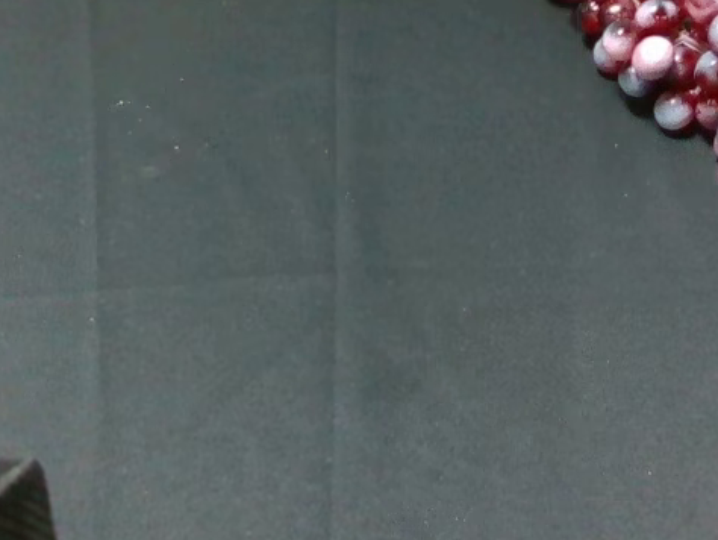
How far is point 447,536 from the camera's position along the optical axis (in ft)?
1.13

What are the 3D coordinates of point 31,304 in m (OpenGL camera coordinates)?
(-0.141, -0.015, -0.404)

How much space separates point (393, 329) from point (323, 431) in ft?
0.17

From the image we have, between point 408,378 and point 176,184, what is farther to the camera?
point 176,184

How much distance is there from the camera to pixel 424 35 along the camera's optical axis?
18.73 inches

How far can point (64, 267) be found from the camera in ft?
1.35

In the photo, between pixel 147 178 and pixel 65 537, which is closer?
pixel 65 537

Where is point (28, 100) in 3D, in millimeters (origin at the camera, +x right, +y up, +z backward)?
(-163, 83, -463)

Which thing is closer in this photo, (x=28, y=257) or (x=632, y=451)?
(x=632, y=451)

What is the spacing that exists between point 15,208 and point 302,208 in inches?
5.15

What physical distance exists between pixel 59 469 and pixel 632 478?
8.73 inches

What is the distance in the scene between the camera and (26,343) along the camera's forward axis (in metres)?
0.39

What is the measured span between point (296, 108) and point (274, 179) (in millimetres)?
44

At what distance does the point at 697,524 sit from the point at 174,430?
0.669 ft

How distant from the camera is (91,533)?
351 mm

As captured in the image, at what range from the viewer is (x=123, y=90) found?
1.525ft

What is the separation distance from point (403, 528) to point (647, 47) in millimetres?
236

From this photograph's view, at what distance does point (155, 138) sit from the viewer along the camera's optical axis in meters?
0.45

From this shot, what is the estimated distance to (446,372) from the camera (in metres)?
0.38

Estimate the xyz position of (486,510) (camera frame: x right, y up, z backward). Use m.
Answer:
(0.049, -0.091, -0.348)

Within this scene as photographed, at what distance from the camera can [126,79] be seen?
1.537 ft
